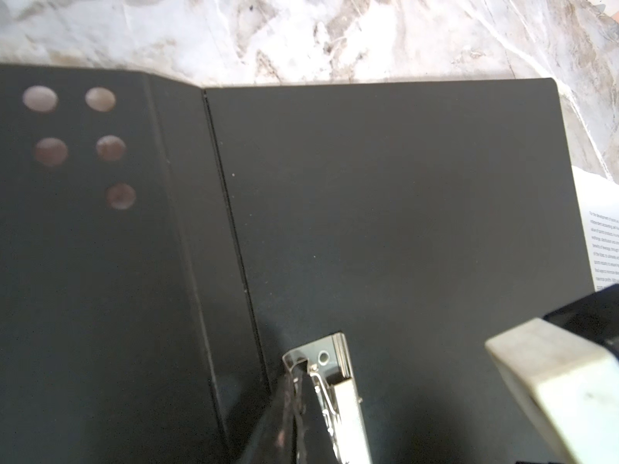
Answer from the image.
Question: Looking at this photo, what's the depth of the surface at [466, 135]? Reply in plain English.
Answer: I'd estimate 17.0 centimetres.

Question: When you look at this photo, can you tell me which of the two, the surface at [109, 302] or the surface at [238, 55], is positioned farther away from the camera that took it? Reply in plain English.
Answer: The surface at [238, 55] is deeper.

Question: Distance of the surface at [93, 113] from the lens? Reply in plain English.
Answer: It's 8.0 centimetres away.

